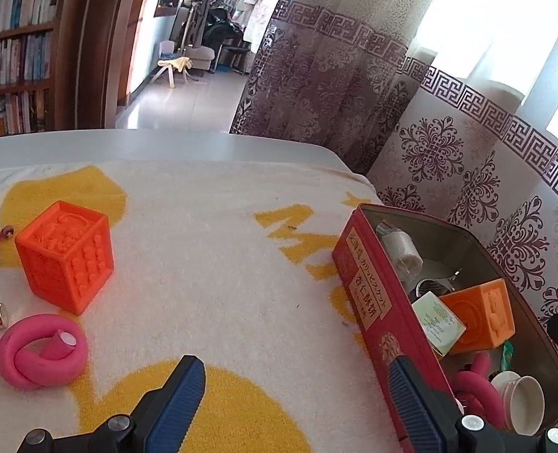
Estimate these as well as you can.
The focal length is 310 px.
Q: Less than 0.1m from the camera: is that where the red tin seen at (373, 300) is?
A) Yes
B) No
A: B) No
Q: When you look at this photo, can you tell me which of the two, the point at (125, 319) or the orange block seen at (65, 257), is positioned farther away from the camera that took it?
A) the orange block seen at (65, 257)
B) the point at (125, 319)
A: B) the point at (125, 319)
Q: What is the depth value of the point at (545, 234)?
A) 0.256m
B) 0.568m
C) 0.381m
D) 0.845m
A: A) 0.256m
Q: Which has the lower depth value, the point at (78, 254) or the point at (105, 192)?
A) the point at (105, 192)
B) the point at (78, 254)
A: B) the point at (78, 254)
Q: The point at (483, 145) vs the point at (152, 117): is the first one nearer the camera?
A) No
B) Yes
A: B) Yes
